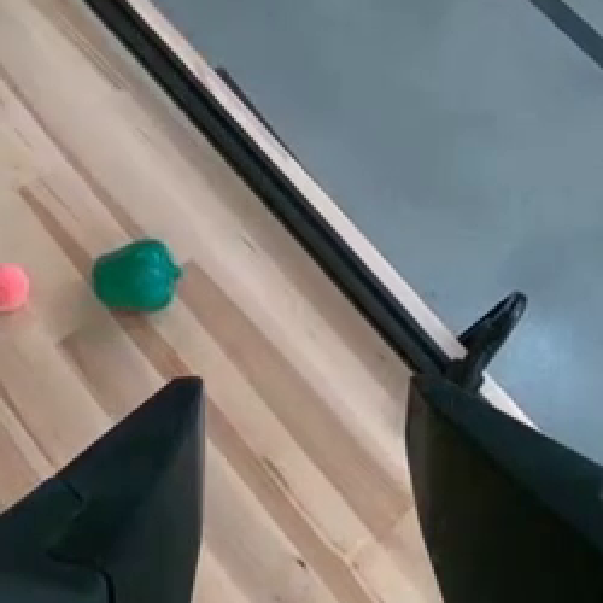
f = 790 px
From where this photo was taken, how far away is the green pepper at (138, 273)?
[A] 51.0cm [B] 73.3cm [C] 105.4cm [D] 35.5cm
[A]
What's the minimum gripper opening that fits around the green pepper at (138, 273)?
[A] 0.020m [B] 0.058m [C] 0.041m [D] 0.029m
[B]
